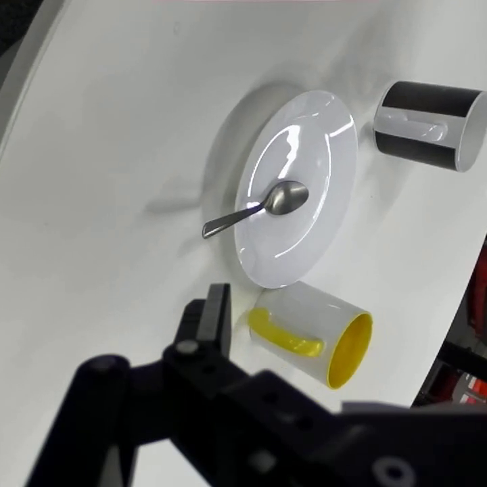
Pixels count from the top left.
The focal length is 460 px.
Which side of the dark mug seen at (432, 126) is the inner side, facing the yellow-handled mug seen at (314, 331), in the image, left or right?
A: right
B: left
B
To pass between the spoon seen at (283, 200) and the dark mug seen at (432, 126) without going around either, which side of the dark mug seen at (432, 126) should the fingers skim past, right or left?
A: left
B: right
A
